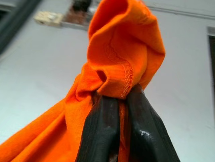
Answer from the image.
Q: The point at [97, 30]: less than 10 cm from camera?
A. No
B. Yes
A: B
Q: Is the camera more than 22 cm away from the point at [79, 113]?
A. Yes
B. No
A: B
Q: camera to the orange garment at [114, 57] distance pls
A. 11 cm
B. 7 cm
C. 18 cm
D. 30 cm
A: B
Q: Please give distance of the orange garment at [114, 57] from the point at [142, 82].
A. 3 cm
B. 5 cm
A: A
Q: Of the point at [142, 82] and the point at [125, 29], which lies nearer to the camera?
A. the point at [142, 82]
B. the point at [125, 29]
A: B
